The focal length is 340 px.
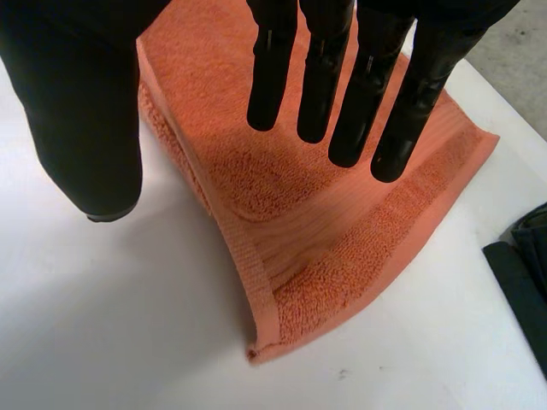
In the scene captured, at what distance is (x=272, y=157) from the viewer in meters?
0.205

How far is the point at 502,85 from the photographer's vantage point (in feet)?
1.870

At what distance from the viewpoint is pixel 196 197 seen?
17.3 centimetres

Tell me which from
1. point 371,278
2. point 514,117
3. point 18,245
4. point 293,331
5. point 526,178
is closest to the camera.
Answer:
point 18,245

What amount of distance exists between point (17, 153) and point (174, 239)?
7.8 cm

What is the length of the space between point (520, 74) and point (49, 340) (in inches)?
27.62

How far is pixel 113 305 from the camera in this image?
0.432ft

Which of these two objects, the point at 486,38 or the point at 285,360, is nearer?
the point at 285,360

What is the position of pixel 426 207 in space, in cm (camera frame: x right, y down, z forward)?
(12.1, 0.4, 26.1)

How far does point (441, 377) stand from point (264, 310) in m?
0.116

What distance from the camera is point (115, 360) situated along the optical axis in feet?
0.401

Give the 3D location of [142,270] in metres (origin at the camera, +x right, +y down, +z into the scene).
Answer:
(-0.055, 0.029, 0.144)

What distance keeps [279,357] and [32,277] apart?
105mm

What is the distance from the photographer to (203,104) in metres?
0.206

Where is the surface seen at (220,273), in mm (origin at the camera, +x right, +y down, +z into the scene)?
(-23, 34, 158)

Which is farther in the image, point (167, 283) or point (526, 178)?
point (526, 178)

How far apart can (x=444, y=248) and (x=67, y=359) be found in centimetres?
24.0

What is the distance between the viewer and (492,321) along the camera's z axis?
229 millimetres

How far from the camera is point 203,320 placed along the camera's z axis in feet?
0.472

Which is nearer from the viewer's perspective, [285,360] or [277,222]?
[285,360]

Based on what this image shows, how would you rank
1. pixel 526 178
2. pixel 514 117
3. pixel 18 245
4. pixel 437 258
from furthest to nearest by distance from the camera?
pixel 514 117
pixel 526 178
pixel 437 258
pixel 18 245

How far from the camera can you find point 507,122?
19.54 inches
